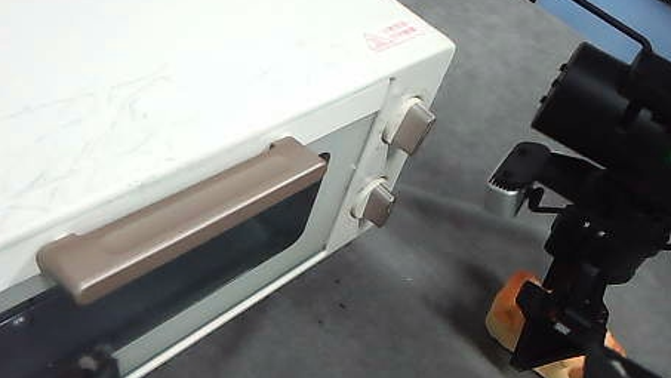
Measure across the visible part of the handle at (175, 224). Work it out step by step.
Actual size ≈ 13.2 cm
Opposite edges: (54, 279), (320, 159)
Apparent size = √((320 - 54)² + (279 - 159)²) = 292 px
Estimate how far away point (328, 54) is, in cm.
37.3
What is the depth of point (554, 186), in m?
0.446
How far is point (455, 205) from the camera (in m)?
0.634
